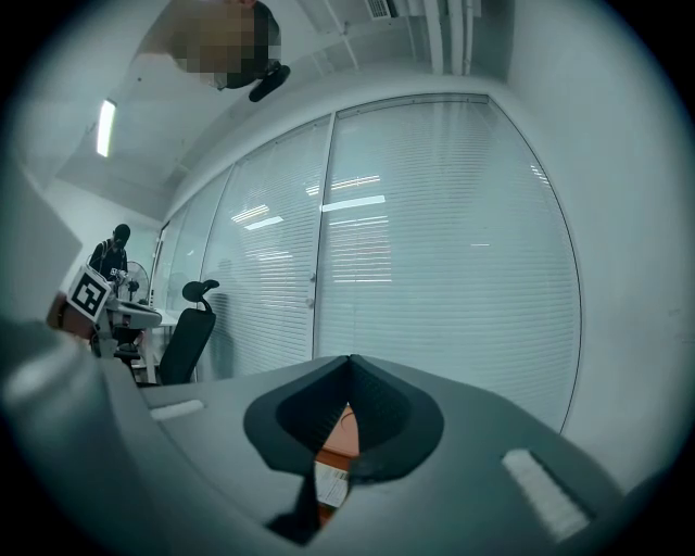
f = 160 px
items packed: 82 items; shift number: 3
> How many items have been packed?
82 items have been packed.
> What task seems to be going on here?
The gripper seems to be picking up or holding an orange-brown item with a white label.
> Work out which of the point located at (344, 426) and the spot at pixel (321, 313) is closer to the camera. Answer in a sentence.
It's the point located at (344, 426).
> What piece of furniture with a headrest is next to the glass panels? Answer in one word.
Chair
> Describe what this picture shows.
A fisheye view from a gripper shows its dark jaws around an orange-brown item, with a bright office behind that has glass panels with blinds, a black chair, a person in dark clothes and another person's blurred head at the top.
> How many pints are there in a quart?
There are 2 pints in a quart.
